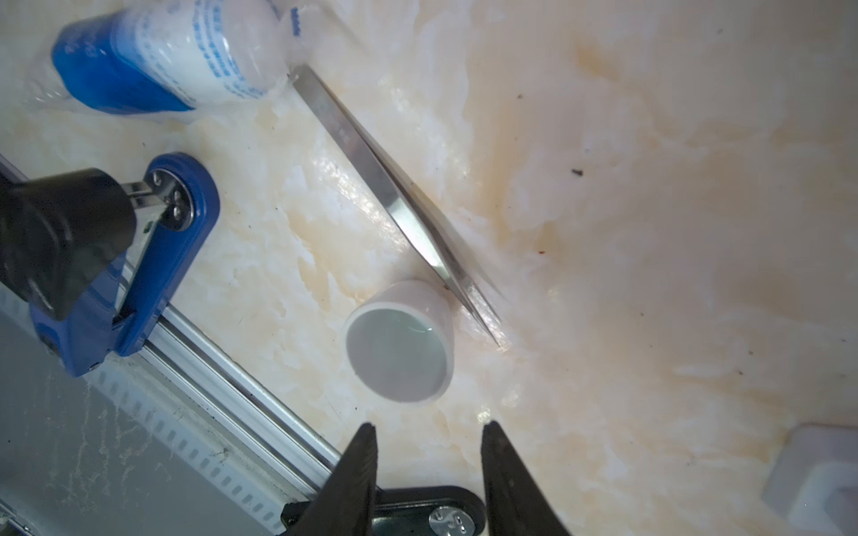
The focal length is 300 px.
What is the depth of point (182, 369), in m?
0.21
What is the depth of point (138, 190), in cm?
13.3
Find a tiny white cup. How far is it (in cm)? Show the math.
Position in the image: (397, 332)
Opposite edges: (340, 341), (453, 341)
Span in pixels = 453 - 340 = 113 px
Actual span ≈ 4.5 cm
Depth = focal length × actual span / span in pixels = 300 × 4.5 / 113 = 11.9 cm
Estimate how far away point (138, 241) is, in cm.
14.3
